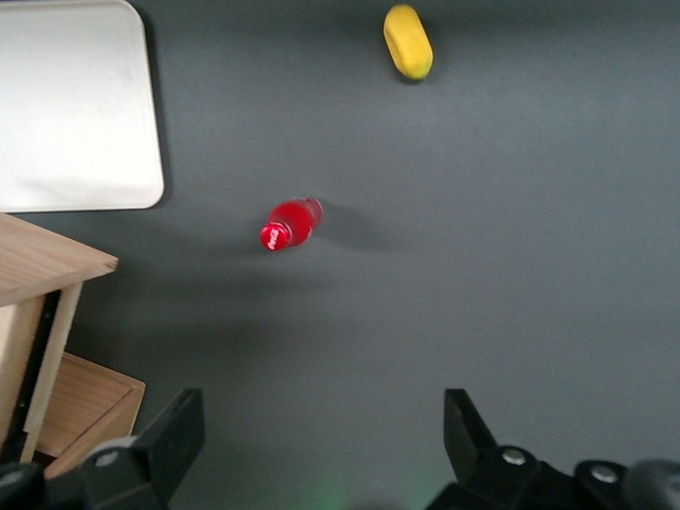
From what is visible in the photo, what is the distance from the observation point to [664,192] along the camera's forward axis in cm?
55.4

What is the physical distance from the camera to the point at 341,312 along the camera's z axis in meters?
0.611

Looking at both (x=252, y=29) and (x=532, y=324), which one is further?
(x=532, y=324)

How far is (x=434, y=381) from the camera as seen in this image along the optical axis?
63.2 centimetres

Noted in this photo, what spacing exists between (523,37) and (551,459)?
0.633m

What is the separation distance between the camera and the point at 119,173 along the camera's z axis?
57.9 cm

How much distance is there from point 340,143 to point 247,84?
14.7 centimetres

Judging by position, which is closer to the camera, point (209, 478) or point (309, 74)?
point (309, 74)

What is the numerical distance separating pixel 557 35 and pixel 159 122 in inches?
21.03

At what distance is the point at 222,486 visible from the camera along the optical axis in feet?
2.262

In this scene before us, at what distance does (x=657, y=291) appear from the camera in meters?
0.588

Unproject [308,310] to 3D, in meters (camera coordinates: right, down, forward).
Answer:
(-0.054, 0.082, 0.612)

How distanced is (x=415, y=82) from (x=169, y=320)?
49.5cm

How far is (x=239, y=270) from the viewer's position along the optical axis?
602mm

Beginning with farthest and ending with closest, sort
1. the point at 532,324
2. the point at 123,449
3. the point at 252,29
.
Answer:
the point at 532,324 > the point at 252,29 > the point at 123,449

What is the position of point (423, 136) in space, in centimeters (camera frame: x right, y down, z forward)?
(10.5, -16.0, 54.9)

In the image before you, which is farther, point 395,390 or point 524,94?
point 395,390

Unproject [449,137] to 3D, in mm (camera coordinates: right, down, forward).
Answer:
(141, -158, 548)

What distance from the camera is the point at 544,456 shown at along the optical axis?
65.6cm

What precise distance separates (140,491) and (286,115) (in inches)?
20.76

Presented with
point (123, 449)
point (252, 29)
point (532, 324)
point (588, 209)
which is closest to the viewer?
point (123, 449)

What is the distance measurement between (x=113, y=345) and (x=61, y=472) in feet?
0.665

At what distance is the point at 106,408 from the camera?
578 mm
